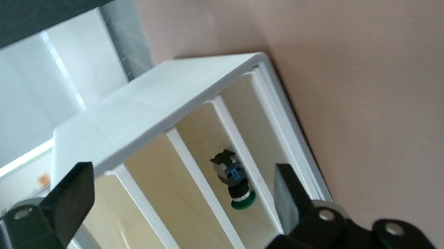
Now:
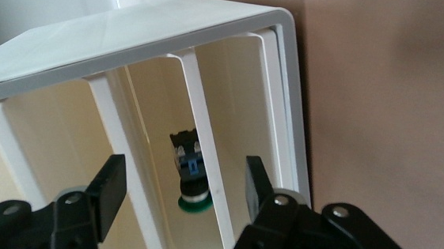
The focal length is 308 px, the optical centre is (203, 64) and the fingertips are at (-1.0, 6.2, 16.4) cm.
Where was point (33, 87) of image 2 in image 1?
[140, 146]
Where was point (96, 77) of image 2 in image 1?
[170, 129]
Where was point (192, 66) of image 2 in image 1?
[220, 104]
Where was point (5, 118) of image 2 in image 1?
[128, 172]
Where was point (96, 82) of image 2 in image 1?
[170, 132]
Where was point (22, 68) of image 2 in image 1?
[122, 140]
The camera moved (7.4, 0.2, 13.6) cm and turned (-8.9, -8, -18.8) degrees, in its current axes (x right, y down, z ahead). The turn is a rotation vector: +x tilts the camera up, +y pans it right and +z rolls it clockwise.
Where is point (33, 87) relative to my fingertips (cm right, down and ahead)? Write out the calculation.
Match in image 1: (140, 146)
Lens distortion: small
With the camera's turn undone = (140, 146) rotated by (8.9, 8, 18.8) degrees = (170, 79)
Disparity in x = 170 - 33 = 137 px
Pixels from centre = 170 - 203 = -33 px
Depth = (focal length · move right - pixels from centre · move ahead) / disparity = (308 · 7.4 - (-33) · 13.6) / 137 = (2279.2 - (-448.8)) / 137 = 2728 / 137 = 19.9 cm
Right of the camera = (x - centre x) · depth / focal length = (33 - 203) · 19.9 / 308 = -11.0 cm
Down from the camera = (y - centre y) · depth / focal length = (87 - 64) · 19.9 / 308 = 1.5 cm
From the fingertips = (right, down, depth) - fingertips = (-11.0, 1.5, 19.9) - (-1.0, 6.2, 16.4) = (-10.0, -4.7, 3.5) cm
Between the fingers? no
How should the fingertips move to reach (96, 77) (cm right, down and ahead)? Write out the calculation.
Match in image 1: (170, 129)
Lens distortion: small
With the camera's turn undone = (170, 129) rotated by (8.9, 8, 18.8) degrees = (202, 74)
Disparity in x = 202 - 96 = 106 px
Pixels from centre = 202 - 203 = -1 px
Depth = (focal length · move right - pixels from centre · move ahead) / disparity = (308 · 7.4 - (-1) · 13.6) / 106 = (2279.2 - (-13.6)) / 106 = 2292.8 / 106 = 21.6 cm
Right of the camera = (x - centre x) · depth / focal length = (96 - 203) · 21.6 / 308 = -7.5 cm
Down from the camera = (y - centre y) · depth / focal length = (77 - 64) · 21.6 / 308 = 0.9 cm
From the fingertips = (right, down, depth) - fingertips = (-7.5, 0.9, 21.6) - (-1.0, 6.2, 16.4) = (-6.5, -5.3, 5.2) cm
Between the fingers? no
